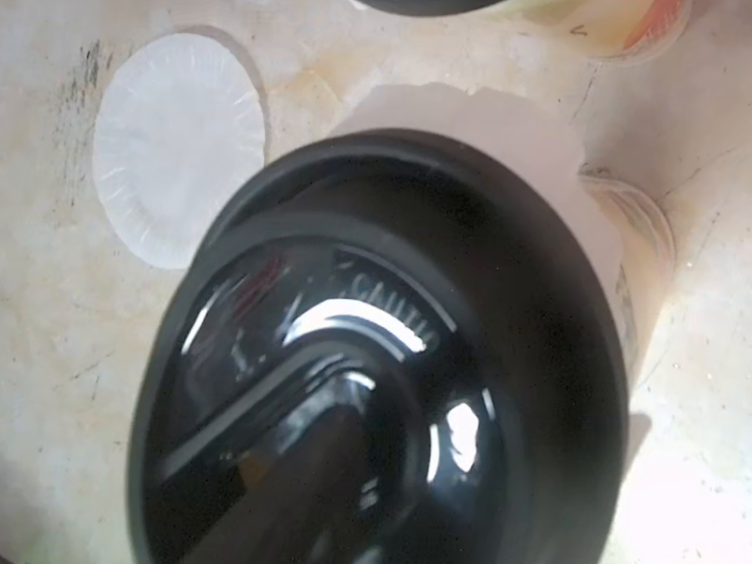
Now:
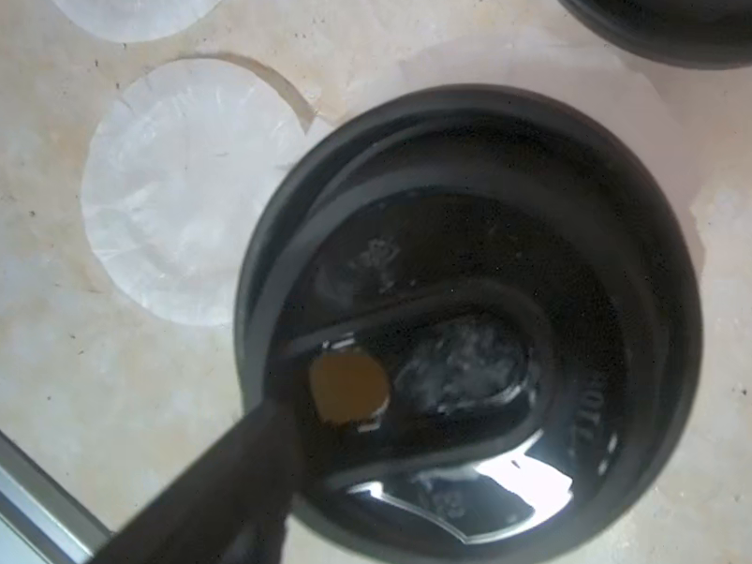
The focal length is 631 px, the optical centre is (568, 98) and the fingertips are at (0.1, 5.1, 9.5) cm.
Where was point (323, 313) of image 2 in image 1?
[190, 420]
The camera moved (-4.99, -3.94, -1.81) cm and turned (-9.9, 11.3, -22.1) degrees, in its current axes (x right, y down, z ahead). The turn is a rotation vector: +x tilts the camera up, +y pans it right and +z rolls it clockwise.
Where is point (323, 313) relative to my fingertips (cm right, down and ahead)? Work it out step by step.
In image 1: (190, 420)
Lens distortion: small
Without the rotation = (190, 420) rotated by (9.9, -11.3, 22.1) degrees = (-64, 132)
Disparity in x = -64 - 323 = -387 px
Pixels from centre = -64 - 568 = -632 px
Depth = (focal length * move right - pixels from centre * move ahead) / disparity = (631 * (-4.99) - (-632) * (-1.81)) / (-387) = (-3148.69 - 1143.92) / (-387) = -4292.61 / (-387) = 11.1 cm
Right of the camera: about -4.3 cm
Down from the camera: about 3.5 cm
From the fingertips = (right, down, depth) - fingertips = (-4.3, 3.5, 11.1) - (0.1, 5.1, 9.5) = (-4.4, -1.6, 1.6) cm
Between the fingers? no
